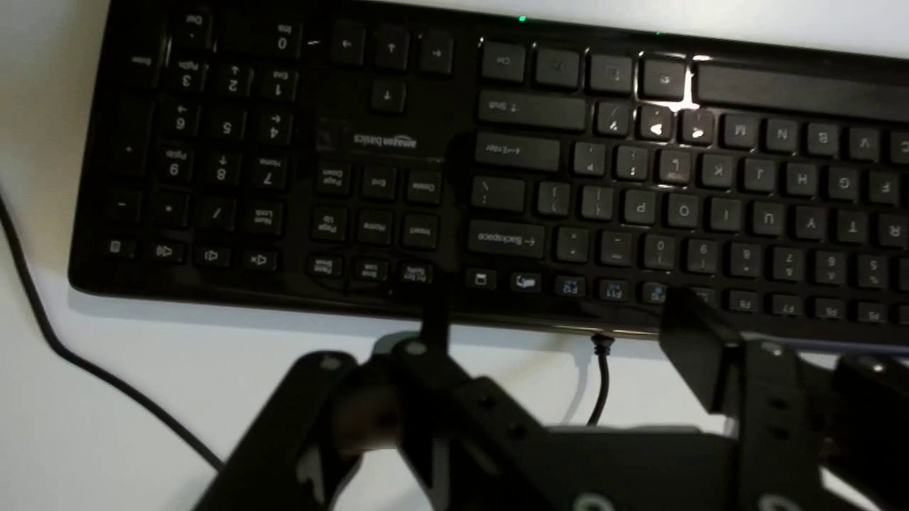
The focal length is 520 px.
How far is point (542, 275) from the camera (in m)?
0.221
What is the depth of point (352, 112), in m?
0.223
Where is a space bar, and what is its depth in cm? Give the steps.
Pixel: (802, 91)
Edge pixels: (801, 111), (805, 76)
Span in pixels = sqrt((805 - 801)^2 + (111 - 76)^2) = 35 px
Actual span ≈ 1.6 cm
Depth = focal length * actual span / span in pixels = 520 * 1.6 / 35 = 23.8 cm
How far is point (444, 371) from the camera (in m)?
0.110
